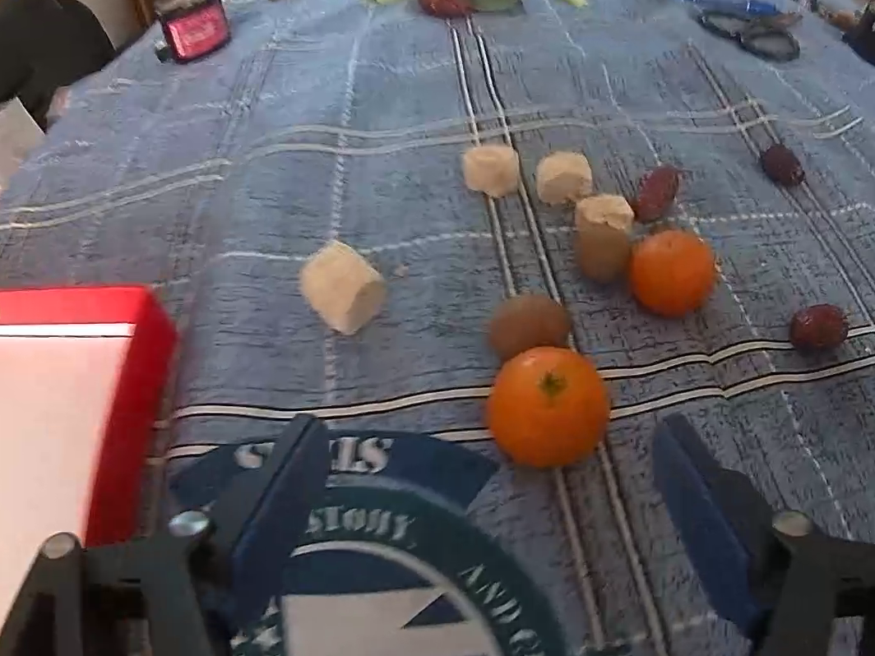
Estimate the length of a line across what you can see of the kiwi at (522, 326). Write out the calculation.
True size ≈ 2.7 cm
Edge pixels: (488, 336), (568, 313)
Size in pixels = sqrt((568 - 488)^2 + (336 - 313)^2) = 83 px
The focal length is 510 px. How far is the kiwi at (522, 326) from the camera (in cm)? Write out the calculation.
Distance from the camera = focal length * true size / size in pixels = 510 * 2.7 / 83 = 16.6 cm
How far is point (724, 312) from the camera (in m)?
0.18
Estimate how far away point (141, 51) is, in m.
0.35
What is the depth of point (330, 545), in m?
0.13
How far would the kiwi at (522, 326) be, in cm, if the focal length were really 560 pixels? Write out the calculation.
Distance from the camera = focal length * true size / size in pixels = 560 * 2.7 / 83 = 18.2 cm
